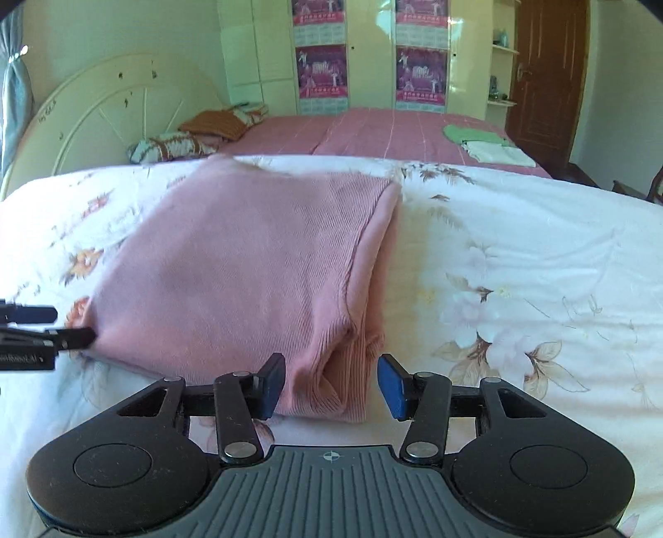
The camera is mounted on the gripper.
- When you look at this picture and think about how far things are from the camera, which would you say is nearer, point (358, 234) or point (410, 366)?
- Point (410, 366), I think.
- When you look at this picture and think about how far things are from the camera, which would you say is nearer, the pink bedspread located at (373, 133) or point (293, 336)?
- Point (293, 336), I think.
- When you look at this picture and think about how far things are from the camera, which would you say is nearer, point (216, 62) or point (97, 174)?
- Point (97, 174), I think.
